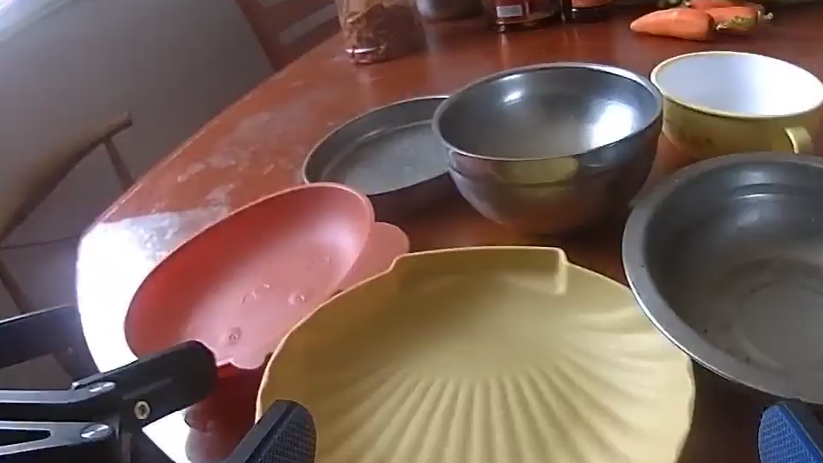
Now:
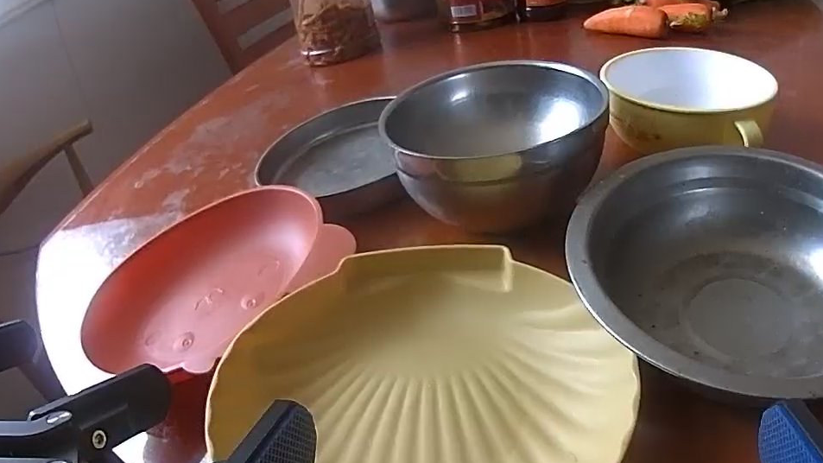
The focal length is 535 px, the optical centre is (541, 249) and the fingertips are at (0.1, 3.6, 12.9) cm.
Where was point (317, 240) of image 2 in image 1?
[369, 238]
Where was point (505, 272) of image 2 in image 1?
[560, 274]
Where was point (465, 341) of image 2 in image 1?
[519, 343]
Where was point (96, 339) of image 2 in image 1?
[139, 332]
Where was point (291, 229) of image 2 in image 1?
[341, 226]
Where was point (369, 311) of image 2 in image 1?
[422, 310]
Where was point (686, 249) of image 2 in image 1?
[739, 255]
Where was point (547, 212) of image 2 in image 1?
[603, 216]
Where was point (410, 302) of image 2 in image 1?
[464, 303]
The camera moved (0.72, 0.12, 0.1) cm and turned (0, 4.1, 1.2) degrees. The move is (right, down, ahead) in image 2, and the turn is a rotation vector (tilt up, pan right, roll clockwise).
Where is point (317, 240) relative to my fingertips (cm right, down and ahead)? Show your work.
Same point in image 1: (369, 238)
Lens distortion: small
Corrected for the turn = (369, 238) rotated by (0, -4.1, -1.2) degrees = (325, 242)
Disparity in x = 325 - 317 = 8 px, too small to triangulate
Estimated depth: about 23.8 cm
Right of the camera: about -10.6 cm
Down from the camera: about -0.4 cm
From the fingertips = (right, down, depth) - fingertips = (-10.6, -0.4, 23.8) - (0.1, 3.6, 12.9) = (-10.7, -4.0, 10.9) cm
Between the fingers? no
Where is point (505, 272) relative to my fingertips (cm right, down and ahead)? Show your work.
Same point in image 1: (560, 274)
Lens distortion: small
Corrected for the turn = (560, 274) rotated by (0, -4.1, -1.2) degrees = (522, 274)
Disparity in x = 522 - 505 = 17 px
Pixels from centre = 522 - 541 = -19 px
Depth = (focal length * move right - pixels from centre * move ahead) / disparity = (535 * 0.72 - (-19) * 0.1) / 17 = (385.2 - (-1.9)) / 17 = 387.1 / 17 = 22.8 cm
Right of the camera = (x - centre x) * depth / focal length = (505 - 541) * 22.8 / 535 = -1.5 cm
Down from the camera = (y - centre y) * depth / focal length = (272 - 249) * 22.8 / 535 = 1.0 cm
From the fingertips = (right, down, depth) - fingertips = (-1.5, 1.0, 22.8) - (0.1, 3.6, 12.9) = (-1.6, -2.6, 9.9) cm
Between the fingers? no
